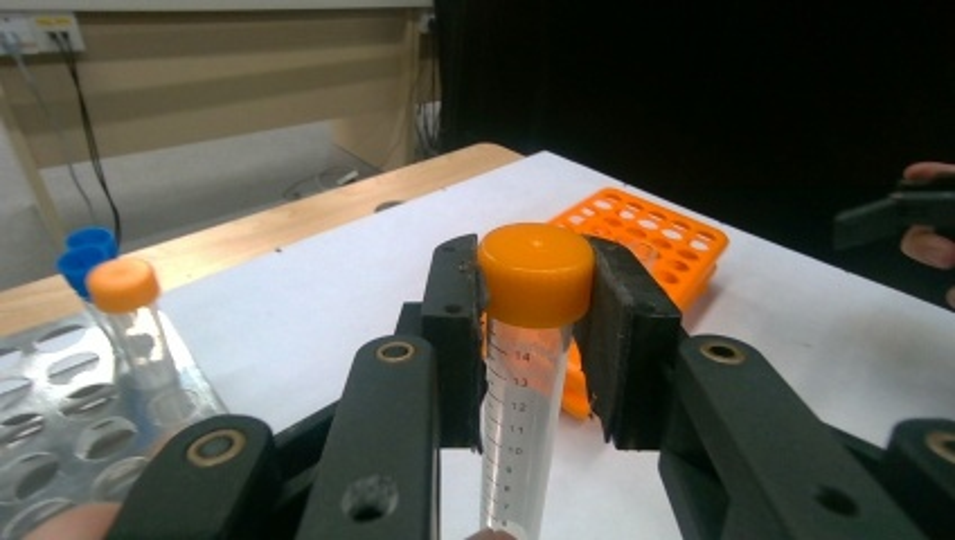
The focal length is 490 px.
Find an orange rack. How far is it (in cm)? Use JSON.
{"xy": [665, 230], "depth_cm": 42.5}
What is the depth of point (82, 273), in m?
0.18
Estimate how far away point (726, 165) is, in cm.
109.4
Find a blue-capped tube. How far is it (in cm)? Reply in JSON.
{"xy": [84, 253], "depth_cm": 18.9}
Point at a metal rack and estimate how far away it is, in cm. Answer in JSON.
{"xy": [57, 394], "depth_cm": 19.6}
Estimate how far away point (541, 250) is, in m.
0.10
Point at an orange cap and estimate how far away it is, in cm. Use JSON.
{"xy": [537, 275], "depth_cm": 9.0}
